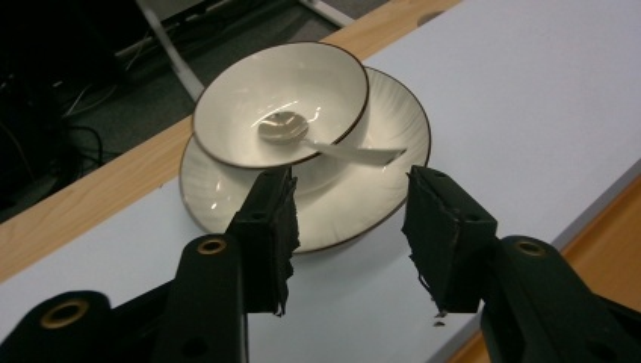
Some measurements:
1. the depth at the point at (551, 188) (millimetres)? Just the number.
214
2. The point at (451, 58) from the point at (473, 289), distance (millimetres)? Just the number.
284
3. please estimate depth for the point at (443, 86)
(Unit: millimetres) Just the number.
287
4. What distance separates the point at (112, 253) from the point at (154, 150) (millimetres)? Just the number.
125
